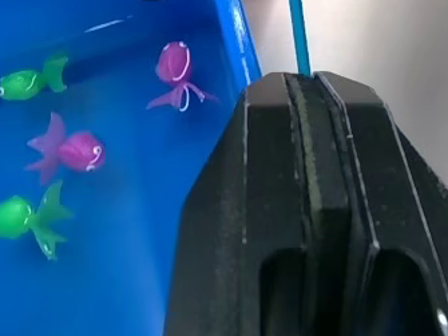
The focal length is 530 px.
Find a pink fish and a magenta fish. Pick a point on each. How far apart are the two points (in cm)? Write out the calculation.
Pink fish: pixel (82, 151), depth: about 24.4 cm
Magenta fish: pixel (174, 66), depth: about 25.6 cm
Gap across the image: about 5.8 cm
Depth gap = 25.6 - 24.4 = 1.2 cm
Distance = sqrt(gap across the image^2 + depth gap^2) = sqrt(5.8^2 + 1.2^2) = 5.9 cm
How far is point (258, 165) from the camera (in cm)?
6.4
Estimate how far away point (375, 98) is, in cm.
7.5
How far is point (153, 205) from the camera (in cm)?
23.4
